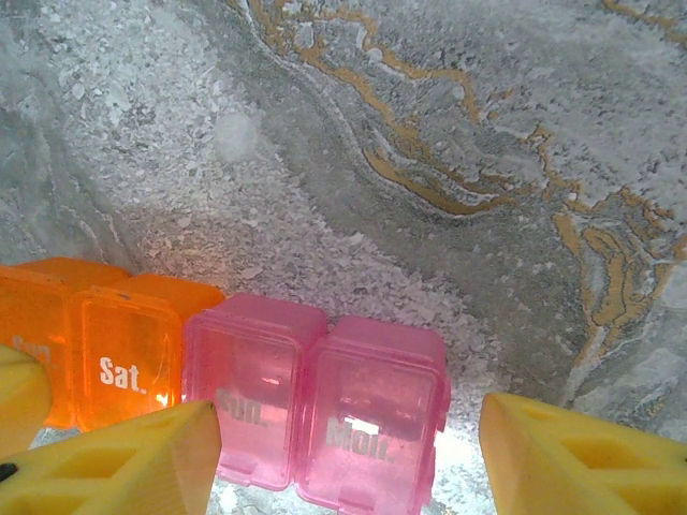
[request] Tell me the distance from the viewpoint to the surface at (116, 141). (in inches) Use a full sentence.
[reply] The z-distance from the camera to the surface at (116, 141) is 4.4 inches.
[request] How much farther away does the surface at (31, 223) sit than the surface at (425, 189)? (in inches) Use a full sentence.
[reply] In this image, the surface at (31, 223) is behind the surface at (425, 189) by roughly 1.1 inches.
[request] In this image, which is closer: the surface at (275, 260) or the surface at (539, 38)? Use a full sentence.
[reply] The surface at (275, 260) and the surface at (539, 38) differ in depth, and the closer of them is the surface at (539, 38).
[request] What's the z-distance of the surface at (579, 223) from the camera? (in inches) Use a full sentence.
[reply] Looking through the camera, the surface at (579, 223) is about 3.5 inches away.
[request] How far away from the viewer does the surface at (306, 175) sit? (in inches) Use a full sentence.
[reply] The picture puts the surface at (306, 175) at a depth of 4.0 inches.
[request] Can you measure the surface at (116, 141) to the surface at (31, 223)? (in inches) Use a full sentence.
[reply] As the crow flies, the surface at (116, 141) to the surface at (31, 223) is 1.6 inches.
